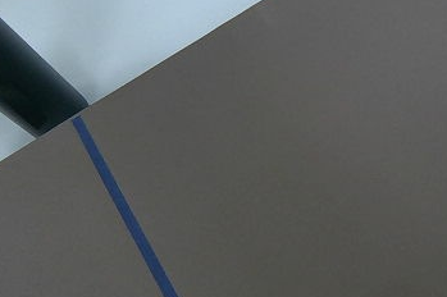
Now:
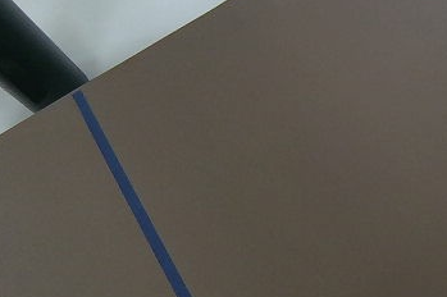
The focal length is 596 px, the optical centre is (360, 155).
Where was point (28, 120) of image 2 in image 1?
[29, 146]
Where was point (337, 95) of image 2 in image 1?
[331, 116]
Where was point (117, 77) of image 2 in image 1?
[115, 102]
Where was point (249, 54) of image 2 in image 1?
[244, 77]
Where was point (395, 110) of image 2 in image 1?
[387, 130]
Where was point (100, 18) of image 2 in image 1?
[99, 42]
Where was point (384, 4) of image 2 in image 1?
[376, 26]
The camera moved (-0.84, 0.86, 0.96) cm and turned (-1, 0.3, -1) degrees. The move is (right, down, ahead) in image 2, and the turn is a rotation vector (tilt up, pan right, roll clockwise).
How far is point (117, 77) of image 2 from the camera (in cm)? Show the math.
In image 1: (115, 102)
Lens distortion: small
Corrected for the turn = (115, 102) rotated by (1, -0.3, 1) degrees = (112, 87)
Shift in y = 87 - 77 = 10 px
Pixels from centre = 87 - 155 = -68 px
Depth = (focal length × move down - pixels from centre × move ahead) / shift = (596 × 0.86 - (-68) × 0.96) / 10 = (512.56 - (-65.28)) / 10 = 577.84 / 10 = 57.8 cm
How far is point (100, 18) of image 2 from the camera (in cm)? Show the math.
In image 1: (99, 42)
Lens distortion: small
Corrected for the turn = (99, 42) rotated by (1, -0.3, 1) degrees = (96, 26)
Shift in y = 26 - 18 = 8 px, too small to triangulate
Depth by eye ≈ 73.9 cm
